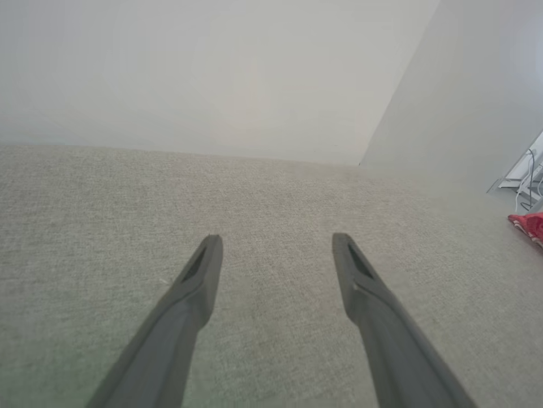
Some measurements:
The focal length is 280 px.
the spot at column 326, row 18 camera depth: 18 in
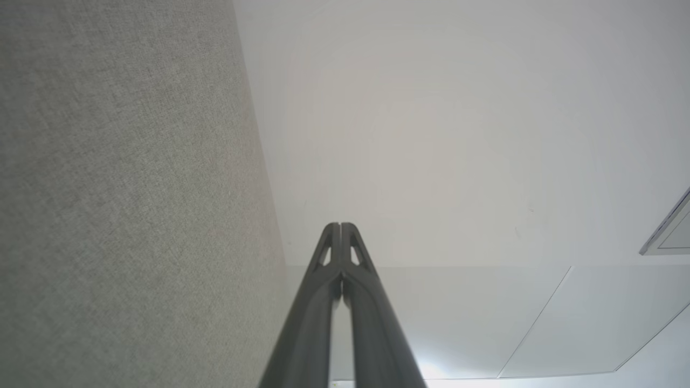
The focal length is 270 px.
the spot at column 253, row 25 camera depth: 19 in
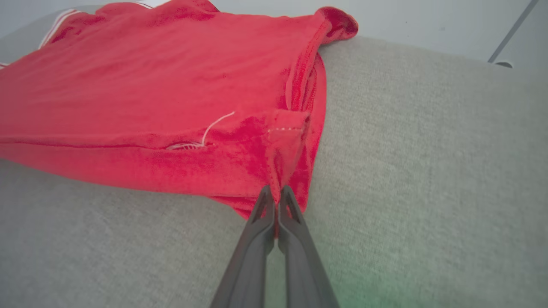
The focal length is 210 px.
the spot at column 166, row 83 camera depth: 8 in
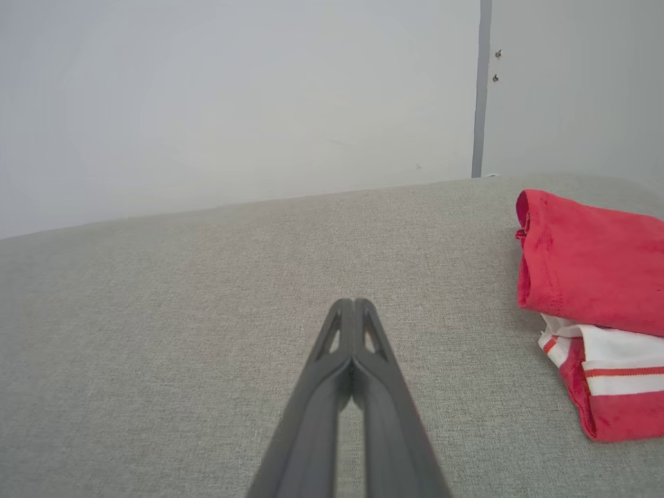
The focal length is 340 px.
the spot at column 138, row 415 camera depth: 9 in
